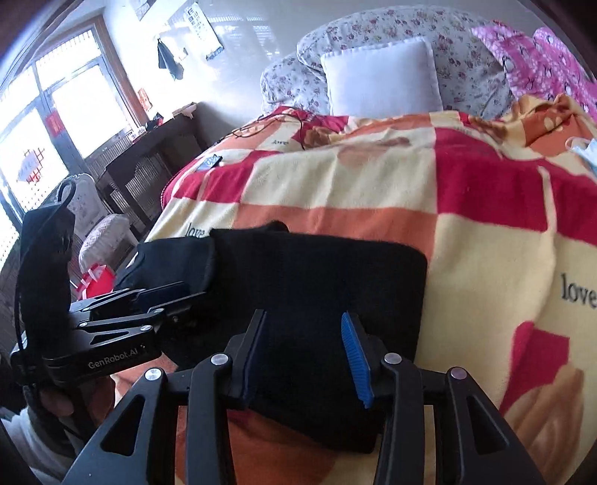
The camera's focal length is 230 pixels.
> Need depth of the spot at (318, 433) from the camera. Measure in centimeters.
About 10.5 centimetres
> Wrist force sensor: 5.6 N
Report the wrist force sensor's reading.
5.6 N
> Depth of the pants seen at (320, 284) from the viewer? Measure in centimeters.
About 15.4 centimetres
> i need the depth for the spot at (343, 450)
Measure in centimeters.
About 9.7 centimetres
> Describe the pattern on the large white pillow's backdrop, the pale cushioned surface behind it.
A floral pattern
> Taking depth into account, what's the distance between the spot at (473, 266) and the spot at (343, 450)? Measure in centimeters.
About 16.0 centimetres
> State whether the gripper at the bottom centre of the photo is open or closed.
It is open.
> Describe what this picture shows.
A gripper's jaws are held over a folded black cloth item on a colourful blanket, with a second gripper at the left, pillows at the back and a bright window in the room.
